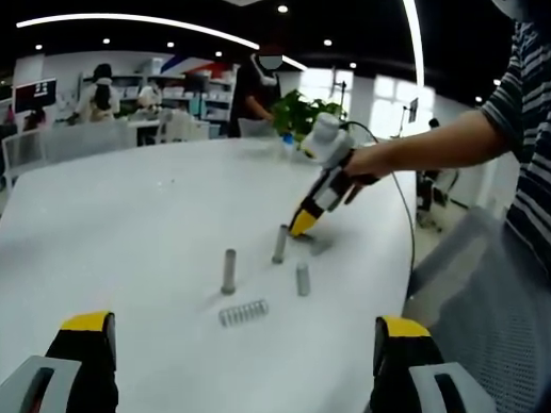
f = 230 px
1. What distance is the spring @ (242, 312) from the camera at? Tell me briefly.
The spring @ (242, 312) has a depth from the camera of 22.1 centimetres.
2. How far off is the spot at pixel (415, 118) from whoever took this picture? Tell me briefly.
The distance between the lens and the spot at pixel (415, 118) is 245.4 centimetres.
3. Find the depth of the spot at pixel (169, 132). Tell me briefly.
Seen from the camera, the spot at pixel (169, 132) lies at a depth of 256.6 centimetres.
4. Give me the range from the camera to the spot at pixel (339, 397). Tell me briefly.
Seen from the camera, the spot at pixel (339, 397) lies at a depth of 14.2 centimetres.
